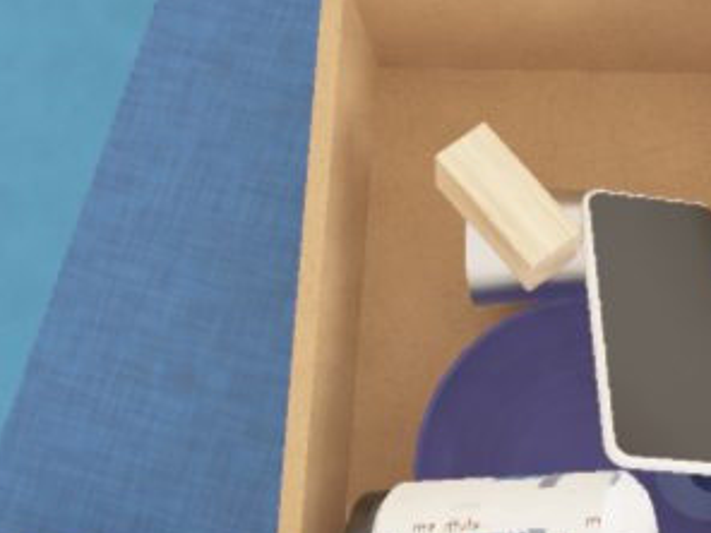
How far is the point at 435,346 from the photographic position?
785mm

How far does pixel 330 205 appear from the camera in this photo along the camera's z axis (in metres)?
0.701

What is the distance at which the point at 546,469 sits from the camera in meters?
0.754

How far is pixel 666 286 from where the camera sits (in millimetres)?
673

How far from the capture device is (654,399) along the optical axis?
0.637 m

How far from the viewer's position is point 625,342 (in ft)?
2.135

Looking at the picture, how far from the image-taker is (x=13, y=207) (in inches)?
61.14

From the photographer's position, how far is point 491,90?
81.7 centimetres

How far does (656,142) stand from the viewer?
794mm
